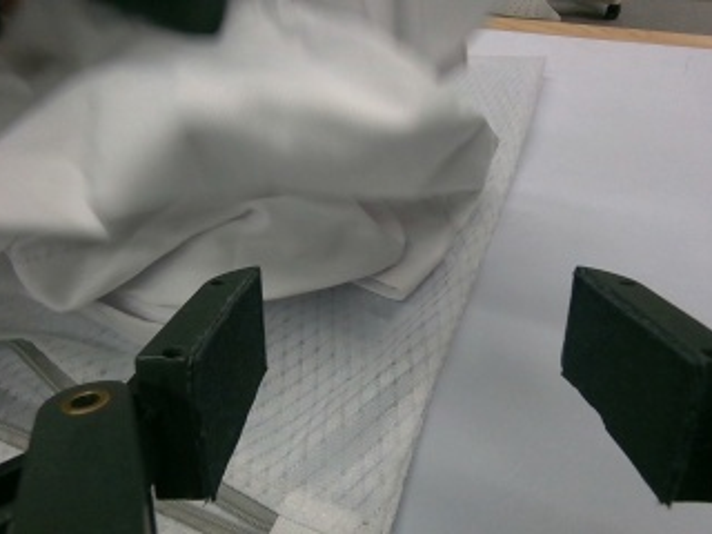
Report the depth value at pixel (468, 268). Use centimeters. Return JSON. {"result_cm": 20.9}
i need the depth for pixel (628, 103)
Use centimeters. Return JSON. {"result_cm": 28.6}
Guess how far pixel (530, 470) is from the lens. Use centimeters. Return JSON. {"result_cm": 15.0}
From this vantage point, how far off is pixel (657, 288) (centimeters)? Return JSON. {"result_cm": 19.3}
